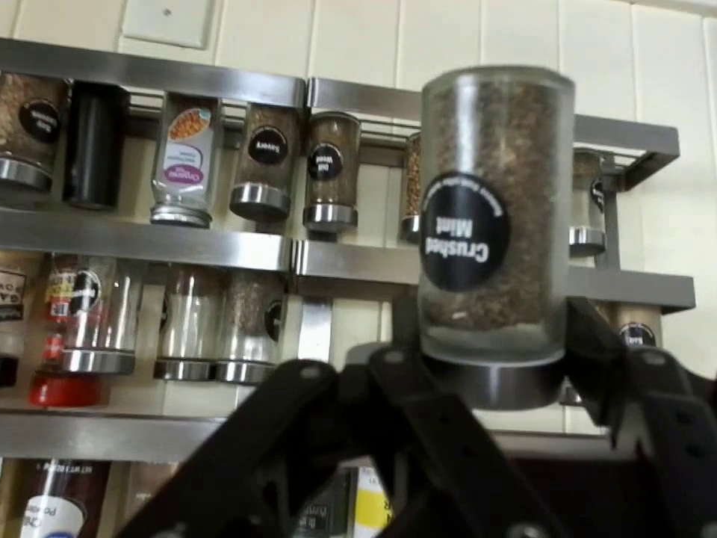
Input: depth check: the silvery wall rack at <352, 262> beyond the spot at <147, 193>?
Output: no
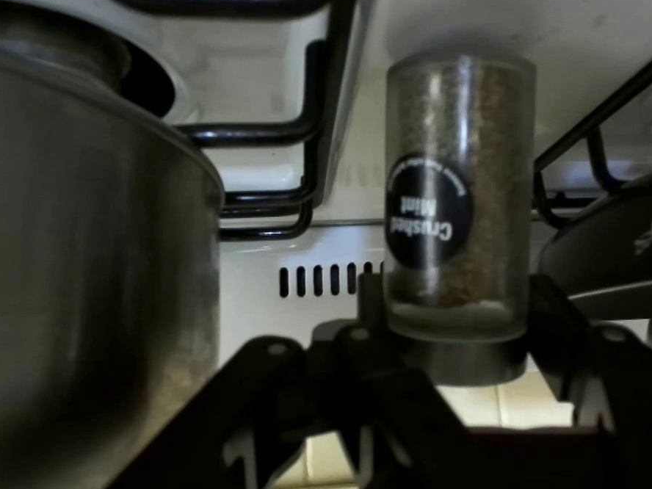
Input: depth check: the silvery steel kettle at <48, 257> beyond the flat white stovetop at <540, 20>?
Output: no
